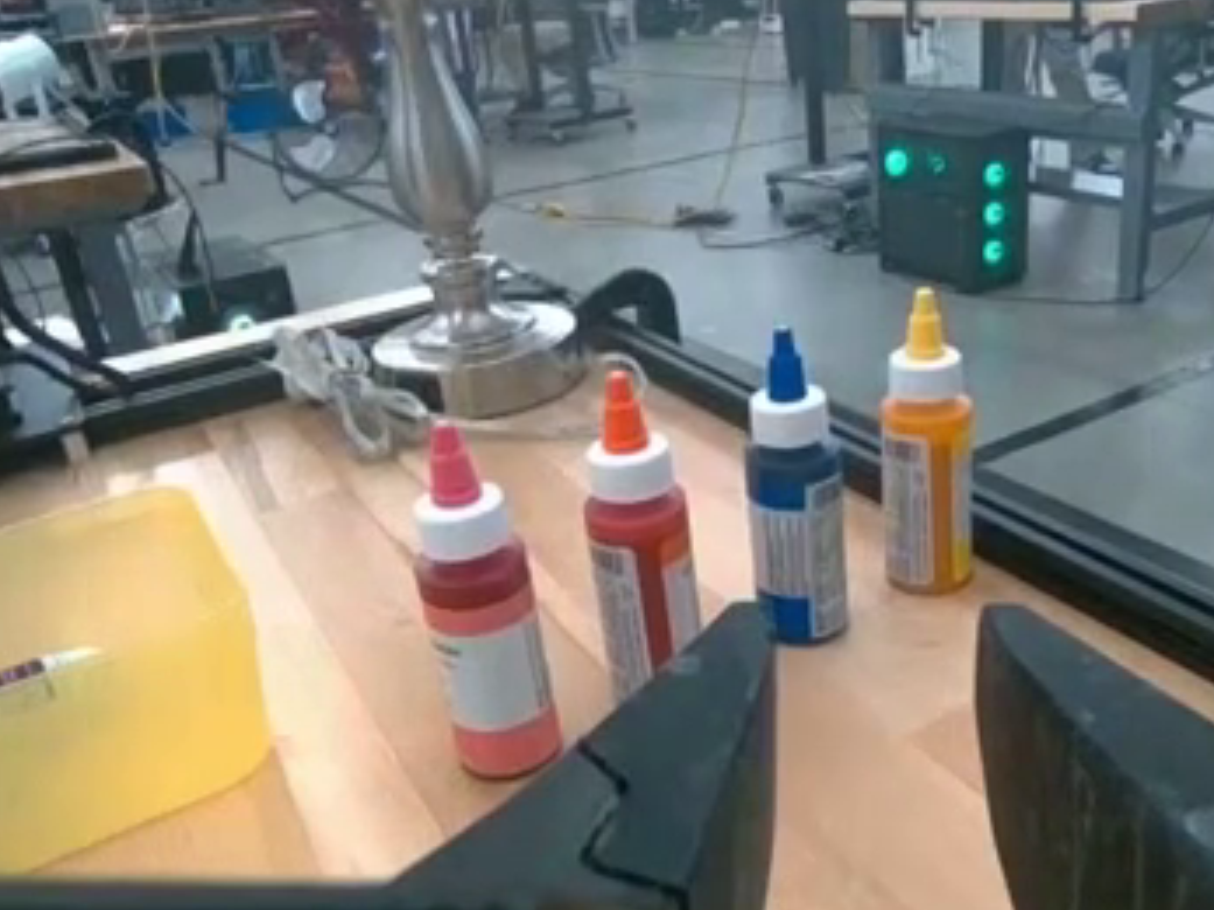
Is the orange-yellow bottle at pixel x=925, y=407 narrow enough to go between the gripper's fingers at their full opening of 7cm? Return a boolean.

True

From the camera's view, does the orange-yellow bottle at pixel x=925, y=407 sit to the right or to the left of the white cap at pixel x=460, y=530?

Right.

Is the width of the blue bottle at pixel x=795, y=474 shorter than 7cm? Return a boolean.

True

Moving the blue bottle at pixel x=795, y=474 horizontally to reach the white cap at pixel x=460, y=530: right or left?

Left.

